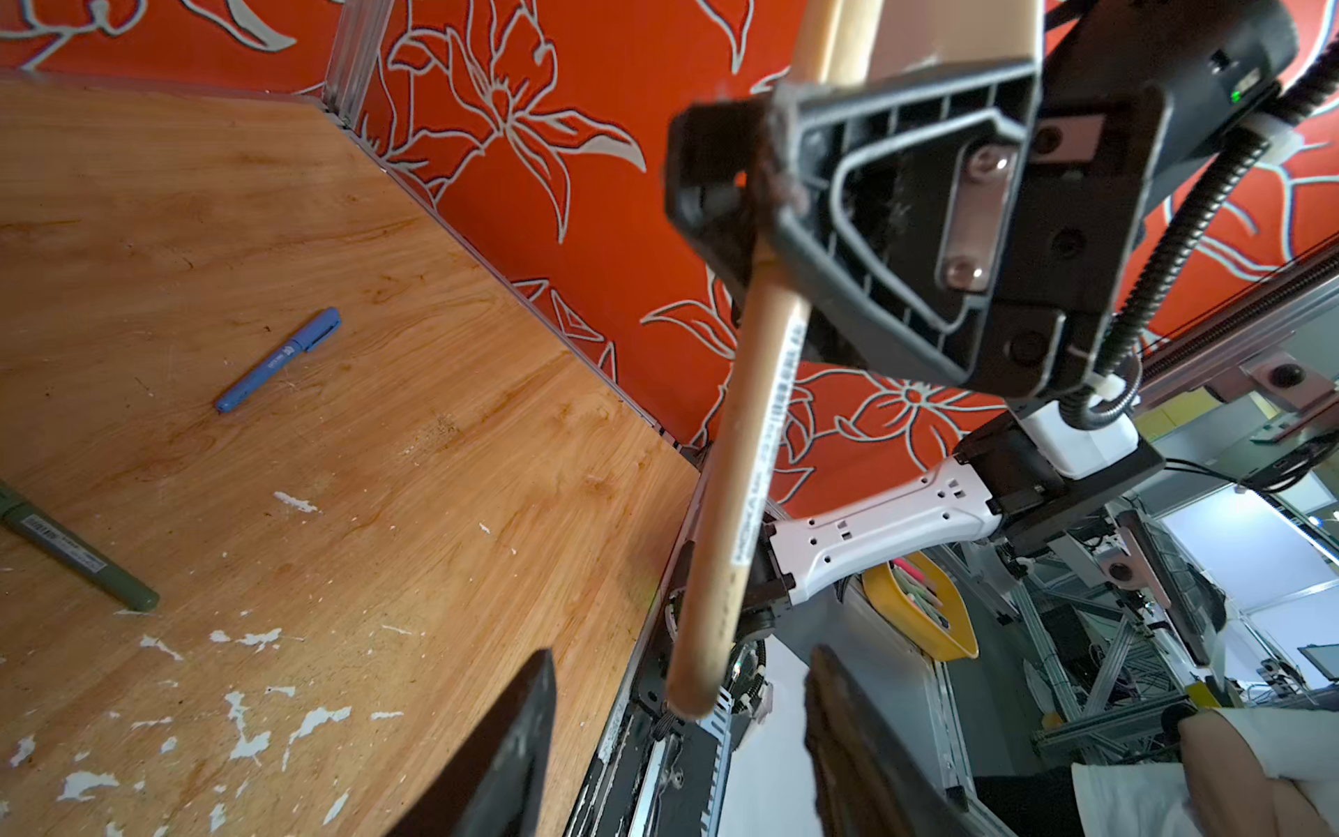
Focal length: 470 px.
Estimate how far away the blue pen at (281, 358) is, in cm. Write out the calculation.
True size: about 12.9 cm
Edge pixels: (217, 410), (338, 313)
Apparent size = sqrt((338 - 217)^2 + (410 - 313)^2) = 155 px
Depth = focal length * true size / apparent size = 470 * 12.9 / 155 = 39.1 cm
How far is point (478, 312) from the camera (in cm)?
59.6
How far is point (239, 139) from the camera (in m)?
0.51
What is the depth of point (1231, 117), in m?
0.14
